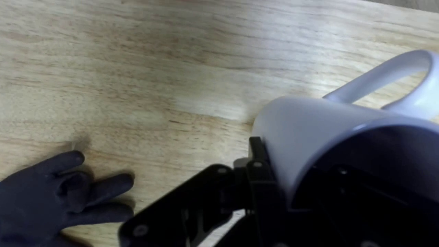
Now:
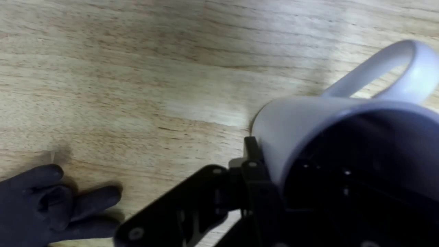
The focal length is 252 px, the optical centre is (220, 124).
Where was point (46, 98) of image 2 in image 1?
[72, 94]
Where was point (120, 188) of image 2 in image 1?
[133, 176]
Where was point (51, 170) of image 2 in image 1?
[74, 155]
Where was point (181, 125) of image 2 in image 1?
[190, 118]
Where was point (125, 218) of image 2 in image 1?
[136, 206]
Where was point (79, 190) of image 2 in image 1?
[95, 178]
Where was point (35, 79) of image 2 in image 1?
[63, 77]
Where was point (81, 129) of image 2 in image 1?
[101, 121]
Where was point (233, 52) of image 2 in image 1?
[235, 56]
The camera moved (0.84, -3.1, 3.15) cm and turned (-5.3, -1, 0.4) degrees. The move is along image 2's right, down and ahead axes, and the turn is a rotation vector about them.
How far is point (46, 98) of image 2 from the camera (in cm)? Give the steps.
In image 1: (72, 94)
Lens distortion: small
With the camera's turn undone = (72, 94) rotated by (5.3, 1, -0.4) degrees = (75, 71)
Shift in x = 75 − 46 = 29 px
Pixels from centre = 75 − 220 = -145 px
Depth = (focal length × move right − pixels from centre × move ahead) ÷ shift = (252 × 0.84 − (-145) × 3.15) ÷ 29 = (211.68 − (-456.75)) ÷ 29 = 668.43 ÷ 29 = 23.0 cm
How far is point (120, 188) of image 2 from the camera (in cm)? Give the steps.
In image 1: (133, 176)
Lens distortion: small
With the camera's turn undone = (133, 176) rotated by (5.3, 1, -0.4) degrees = (139, 152)
Shift in y = 152 − 188 = -36 px
Pixels from centre = 152 − 124 = 28 px
Depth = (focal length × move down − pixels from centre × move ahead) ÷ shift = (252 × (-3.1) − 28 × 3.15) ÷ (-36) = (-781.2 − 88.2) ÷ (-36) = -869.4 ÷ (-36) = 24.1 cm
